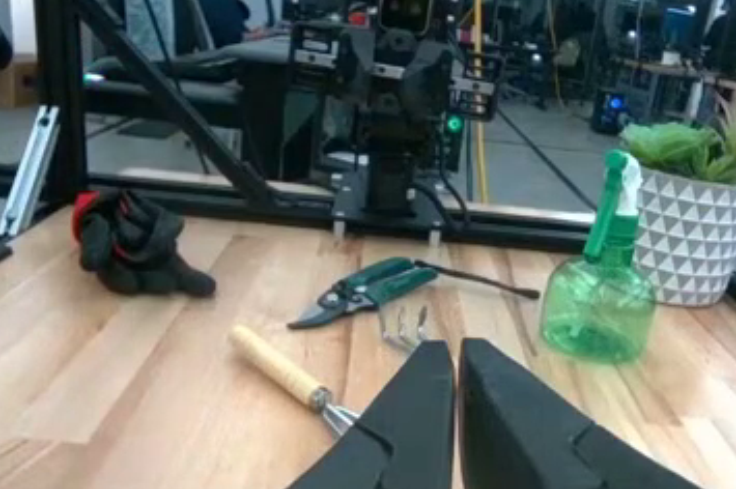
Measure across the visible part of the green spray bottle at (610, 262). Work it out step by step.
True size ≈ 15.3 cm
Endpoints: (585, 359), (636, 165)
Size in pixels = √((636 - 585)² + (359 - 165)²) = 201 px
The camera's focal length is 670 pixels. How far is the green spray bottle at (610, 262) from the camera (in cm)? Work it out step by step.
Depth = focal length × true size / size in pixels = 670 × 15.3 / 201 = 51.0 cm
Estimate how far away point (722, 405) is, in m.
0.487
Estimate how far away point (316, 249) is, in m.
0.698
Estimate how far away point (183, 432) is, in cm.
39.2
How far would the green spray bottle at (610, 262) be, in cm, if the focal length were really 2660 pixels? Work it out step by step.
Depth = focal length × true size / size in pixels = 2660 × 15.3 / 201 = 202.5 cm
